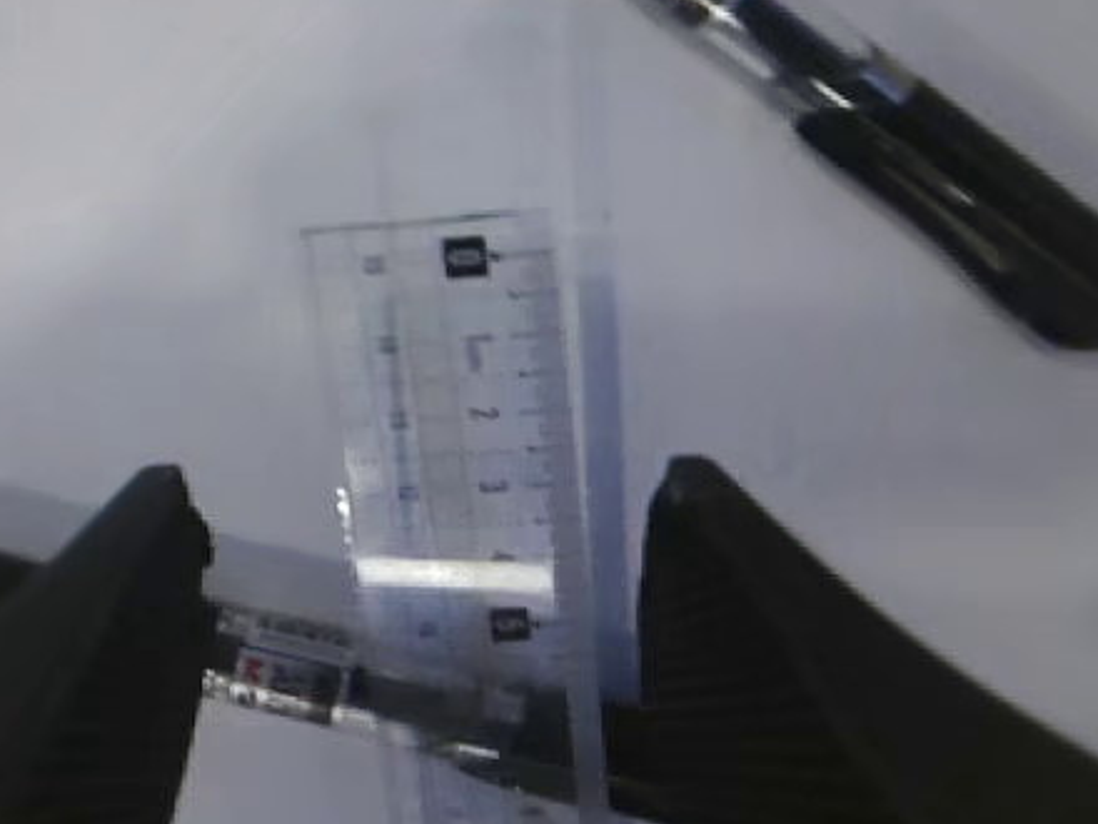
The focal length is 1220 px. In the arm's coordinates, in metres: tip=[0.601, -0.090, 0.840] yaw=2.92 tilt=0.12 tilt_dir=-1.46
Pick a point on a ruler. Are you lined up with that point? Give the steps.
Ruler: pixel (465, 513)
Where the gripper would land: (417, 382)
Gap right in the image ~ 0.006 m
Gap up in the image ~ -0.018 m
Image right, in the arm's axes = (cos(yaw), sin(yaw)) = (cos(2.92), sin(2.92)) = (-0.976, 0.220)
Image up, in the arm's axes = (-sin(yaw), cos(yaw)) = (-0.220, -0.976)
Move = gap right * image right + gap up * image up = 0.006 * (-0.976, 0.220) + (-0.018) * (-0.220, -0.976) = (-0.002, 0.019) m
Target = tip + move = (0.601, -0.090) + (-0.002, 0.019) = (0.599, -0.071) m
Distance to move = sqrt((-0.002)**2 + 0.019**2) = 0.019 m
Lined up (within 0.02 m)? 0.019 < 0.02, so yes
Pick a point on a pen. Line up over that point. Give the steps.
Pen: pixel (245, 660)
Where the gripper would land: (417, 382)
Gap right in the image ~ -0.023 m
Gap up in the image ~ -0.042 m
Image right, in the arm's axes = (cos(yaw), sin(yaw)) = (cos(2.92), sin(2.92)) = (-0.976, 0.220)
Image up, in the arm's axes = (-sin(yaw), cos(yaw)) = (-0.220, -0.976)
Move = gap right * image right + gap up * image up = -0.023 * (-0.976, 0.220) + (-0.042) * (-0.220, -0.976) = (0.032, 0.036) m
Target = tip + move = (0.601, -0.090) + (0.032, 0.036) = (0.633, -0.054) m
Distance to move = sqrt(0.032**2 + 0.036**2) = 0.048 m
Lined up to begin with (within 0.02 m)? 0.048 >= 0.02, so no
